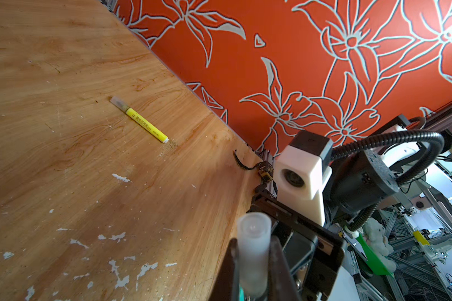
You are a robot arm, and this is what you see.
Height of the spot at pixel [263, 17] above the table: 30.2 centimeters
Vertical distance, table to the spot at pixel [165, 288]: 0.0 centimeters
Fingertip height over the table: 25.6 centimeters
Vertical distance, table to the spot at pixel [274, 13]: 33.1 centimeters
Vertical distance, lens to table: 32.9 centimeters
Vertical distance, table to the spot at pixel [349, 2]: 49.0 centimeters
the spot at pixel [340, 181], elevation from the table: 27.4 centimeters
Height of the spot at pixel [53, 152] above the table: 0.0 centimeters
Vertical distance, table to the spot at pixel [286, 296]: 28.3 centimeters
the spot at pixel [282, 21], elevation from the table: 33.4 centimeters
